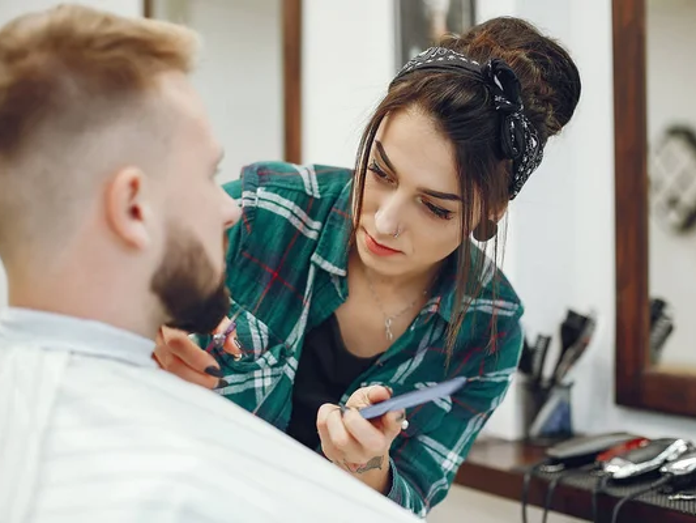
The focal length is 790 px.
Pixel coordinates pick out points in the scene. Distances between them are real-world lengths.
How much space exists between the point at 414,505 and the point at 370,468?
188mm

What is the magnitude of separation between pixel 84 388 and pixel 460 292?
73 cm

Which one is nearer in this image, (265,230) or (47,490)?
(47,490)

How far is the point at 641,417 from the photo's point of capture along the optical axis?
1797 mm

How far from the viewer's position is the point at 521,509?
1729 mm

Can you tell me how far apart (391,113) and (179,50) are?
44 cm

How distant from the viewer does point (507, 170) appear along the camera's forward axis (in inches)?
48.2

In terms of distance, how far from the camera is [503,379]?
4.60ft

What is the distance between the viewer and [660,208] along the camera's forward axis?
1.73 m

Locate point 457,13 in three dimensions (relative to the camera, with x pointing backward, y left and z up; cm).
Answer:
(-204, -28, 64)

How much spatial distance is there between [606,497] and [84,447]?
1.06m

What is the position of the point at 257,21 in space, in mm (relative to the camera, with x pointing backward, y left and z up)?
(-2655, 303, 806)

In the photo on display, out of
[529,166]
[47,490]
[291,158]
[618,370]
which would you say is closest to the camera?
[47,490]

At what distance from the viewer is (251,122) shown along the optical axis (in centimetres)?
270

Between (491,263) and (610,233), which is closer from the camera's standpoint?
(491,263)

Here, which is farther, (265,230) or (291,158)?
(291,158)

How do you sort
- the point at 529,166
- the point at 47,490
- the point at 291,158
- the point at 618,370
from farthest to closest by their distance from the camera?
the point at 291,158 → the point at 618,370 → the point at 529,166 → the point at 47,490

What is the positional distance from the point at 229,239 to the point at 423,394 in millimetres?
515

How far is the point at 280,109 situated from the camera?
2.64m

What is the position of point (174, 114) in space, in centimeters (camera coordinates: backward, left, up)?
(-81, 18, 15)

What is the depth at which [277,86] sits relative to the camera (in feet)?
8.64

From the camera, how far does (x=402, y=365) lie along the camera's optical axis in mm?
1377

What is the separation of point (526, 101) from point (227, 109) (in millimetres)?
1687
